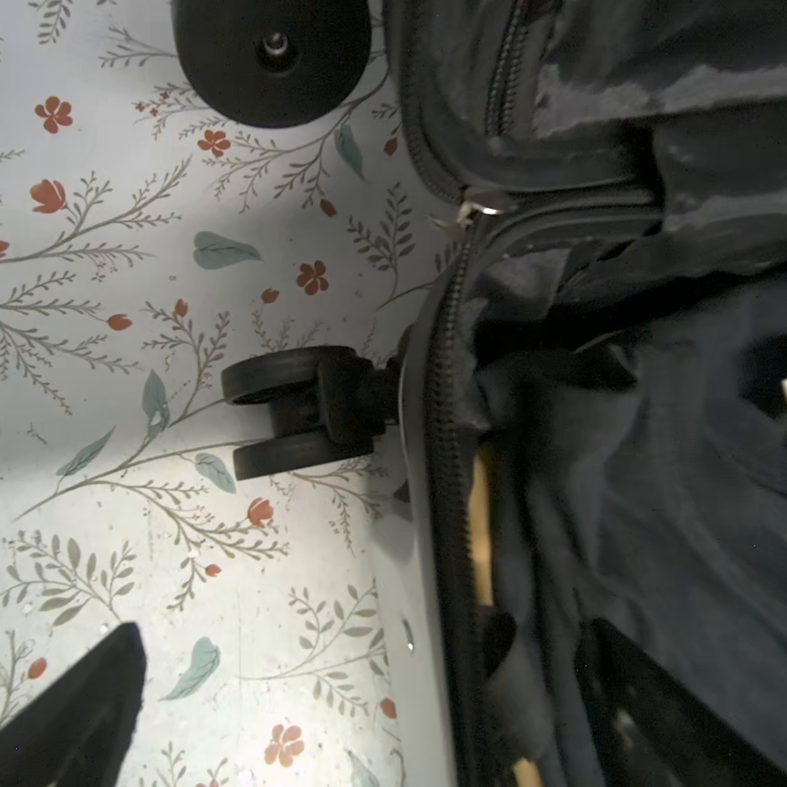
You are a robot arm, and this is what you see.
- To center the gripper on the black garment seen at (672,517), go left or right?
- Right
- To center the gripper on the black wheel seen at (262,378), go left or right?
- Left
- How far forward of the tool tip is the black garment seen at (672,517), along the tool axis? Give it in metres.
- 0.047 m
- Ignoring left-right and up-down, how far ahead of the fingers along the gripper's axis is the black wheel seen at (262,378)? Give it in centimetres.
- 8.6 cm
